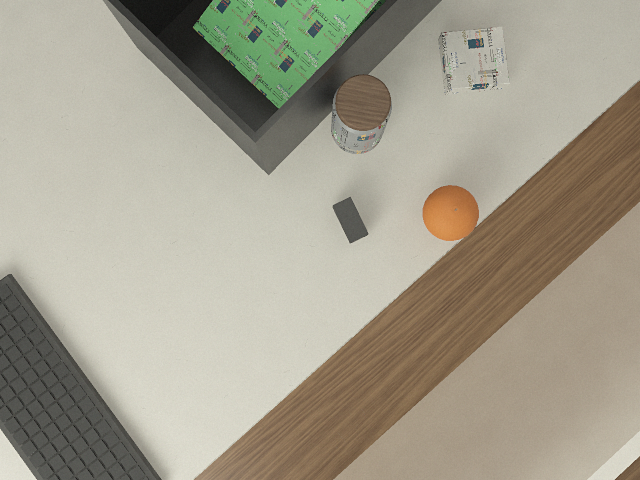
Question: camera to the box near (473, 60) distance pls
Reply in plain English.
Answer: Close to 102.6 centimeters.

Question: What depth does the camera see the block near (350, 220) at? Reply in plain English.
Answer: The block near (350, 220) sits about 101.0 centimeters away.

Question: How far from the camera would you say the jar near (360, 113) is? Reply in plain English.
Answer: Estimated at 89.6 centimeters.

Question: How far from the camera would you say point (246, 294) is? Reply in plain English.
Answer: It's roughly 103.0 centimeters from the lens.

Question: How far back from the lens is point (355, 140)? Reply in plain English.
Answer: Approximately 95.1 centimeters.

